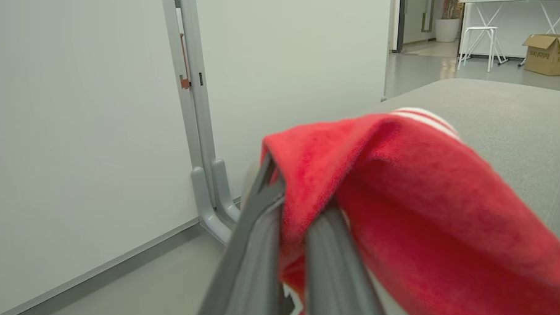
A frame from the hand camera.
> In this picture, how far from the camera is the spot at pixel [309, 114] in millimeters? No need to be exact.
approximately 1116 mm
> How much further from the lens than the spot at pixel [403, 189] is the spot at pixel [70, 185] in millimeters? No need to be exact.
approximately 581 mm
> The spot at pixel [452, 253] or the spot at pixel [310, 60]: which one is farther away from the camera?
the spot at pixel [310, 60]
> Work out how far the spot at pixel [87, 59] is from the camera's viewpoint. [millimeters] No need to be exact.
approximately 613 mm
